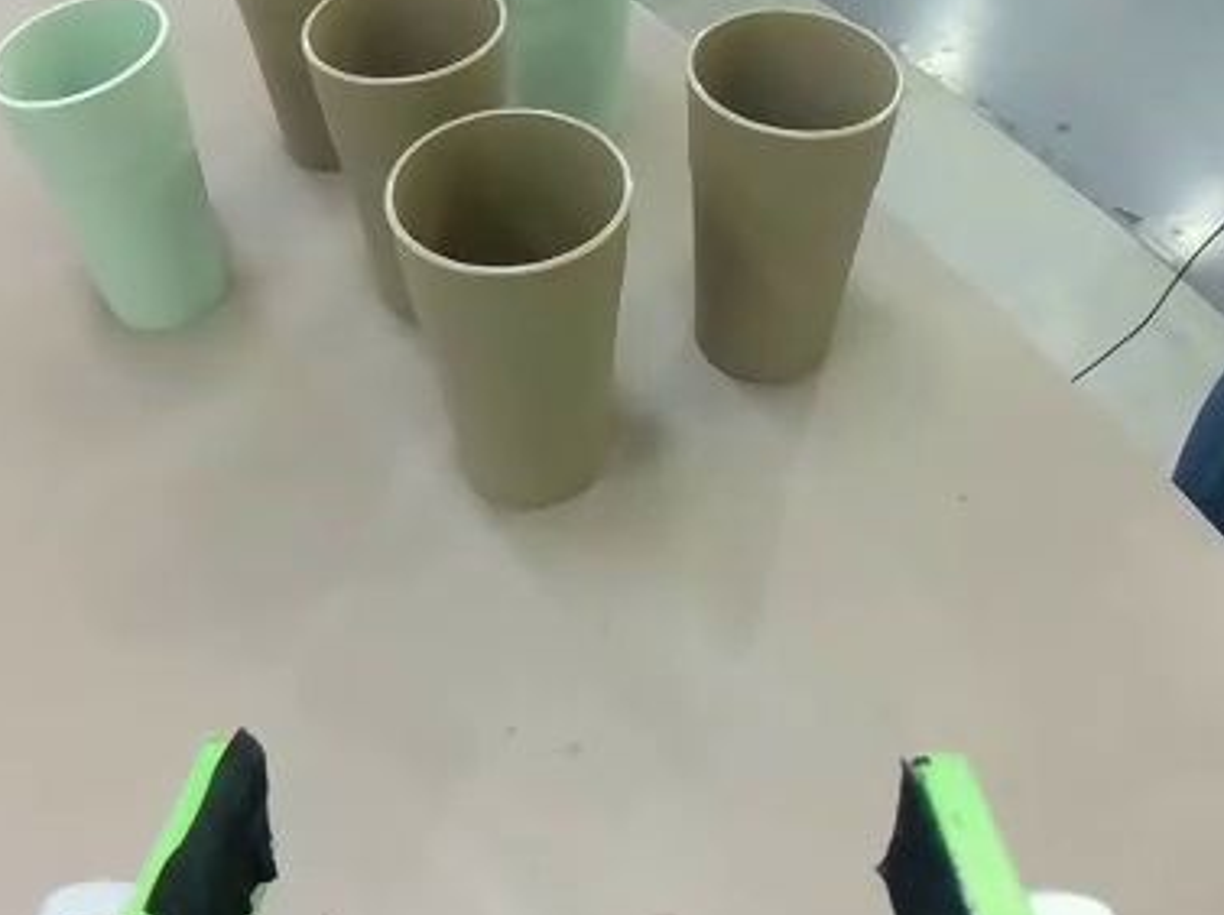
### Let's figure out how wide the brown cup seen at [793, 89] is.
7.3 cm.

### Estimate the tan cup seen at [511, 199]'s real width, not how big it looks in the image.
7.3 cm.

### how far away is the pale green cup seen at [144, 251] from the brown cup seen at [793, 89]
31.2 cm.

